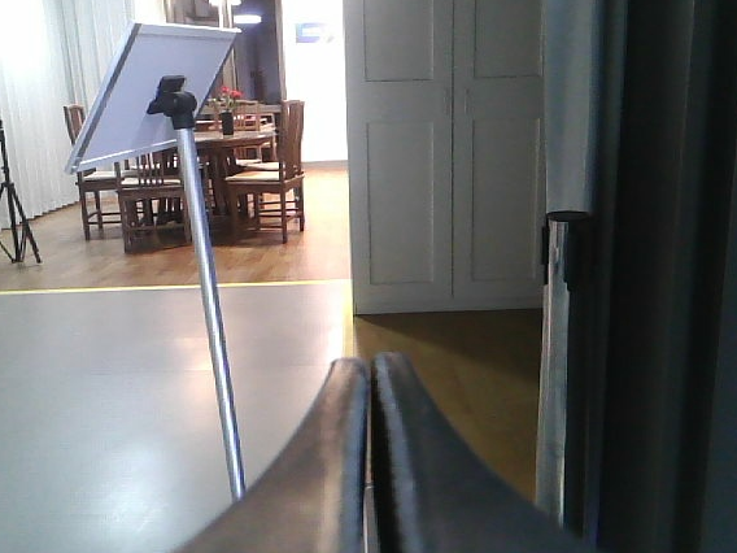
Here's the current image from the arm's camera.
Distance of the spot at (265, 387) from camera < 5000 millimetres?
yes
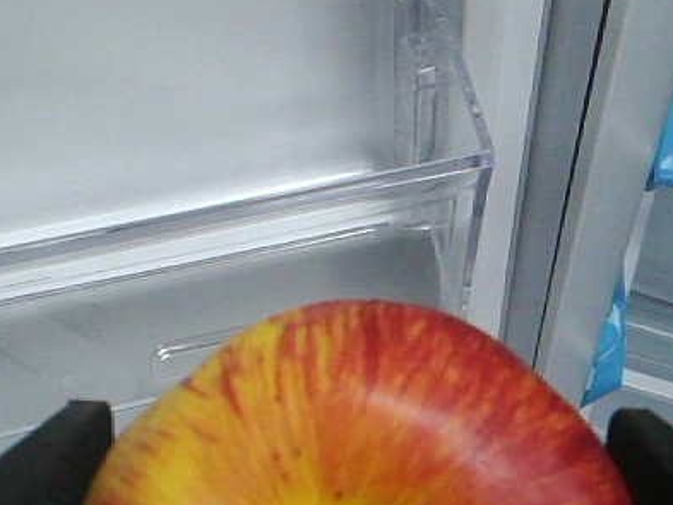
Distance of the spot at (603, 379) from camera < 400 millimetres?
no
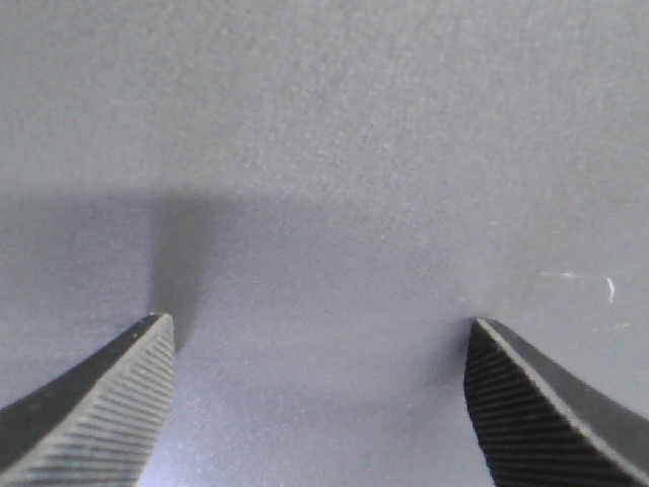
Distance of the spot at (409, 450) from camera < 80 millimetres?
no
